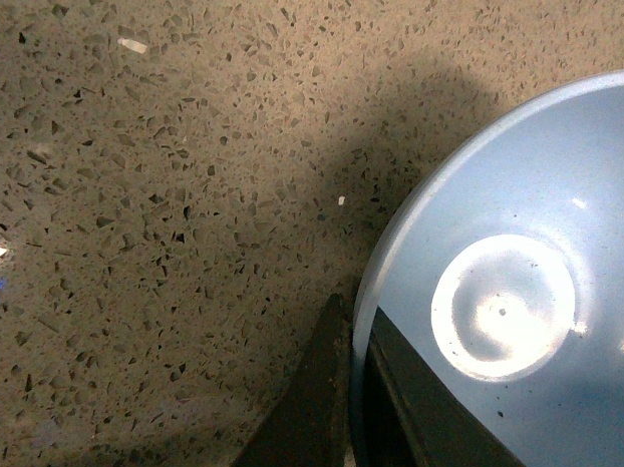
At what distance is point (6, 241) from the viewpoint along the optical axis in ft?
0.261

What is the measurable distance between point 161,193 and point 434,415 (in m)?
0.074

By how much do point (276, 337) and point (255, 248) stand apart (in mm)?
26

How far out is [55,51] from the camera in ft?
0.265

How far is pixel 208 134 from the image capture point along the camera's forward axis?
0.097 meters

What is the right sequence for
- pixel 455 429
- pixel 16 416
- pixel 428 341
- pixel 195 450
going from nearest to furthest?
pixel 455 429
pixel 16 416
pixel 195 450
pixel 428 341

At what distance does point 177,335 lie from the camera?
0.323ft

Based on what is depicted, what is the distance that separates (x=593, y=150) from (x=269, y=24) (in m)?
0.095

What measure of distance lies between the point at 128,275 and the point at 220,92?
0.049 meters

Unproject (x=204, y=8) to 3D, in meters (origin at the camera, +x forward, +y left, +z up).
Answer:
(0.095, 0.026, 0.053)

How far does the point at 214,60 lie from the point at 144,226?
0.043m

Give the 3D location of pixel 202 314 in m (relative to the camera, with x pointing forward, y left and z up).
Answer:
(0.101, 0.028, -0.021)

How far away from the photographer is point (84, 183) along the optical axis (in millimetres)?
86

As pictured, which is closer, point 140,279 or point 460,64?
point 140,279

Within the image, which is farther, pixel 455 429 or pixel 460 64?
pixel 460 64

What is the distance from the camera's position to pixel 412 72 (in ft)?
0.422

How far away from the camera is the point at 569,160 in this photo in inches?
4.54

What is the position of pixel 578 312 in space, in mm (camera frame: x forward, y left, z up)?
(141, -94, -28)

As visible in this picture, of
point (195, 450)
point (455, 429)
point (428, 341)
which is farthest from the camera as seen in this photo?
point (428, 341)

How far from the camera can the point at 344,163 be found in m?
0.118

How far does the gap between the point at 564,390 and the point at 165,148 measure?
5.90 inches

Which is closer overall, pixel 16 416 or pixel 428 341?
pixel 16 416

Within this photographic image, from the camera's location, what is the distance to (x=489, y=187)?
11.7 centimetres
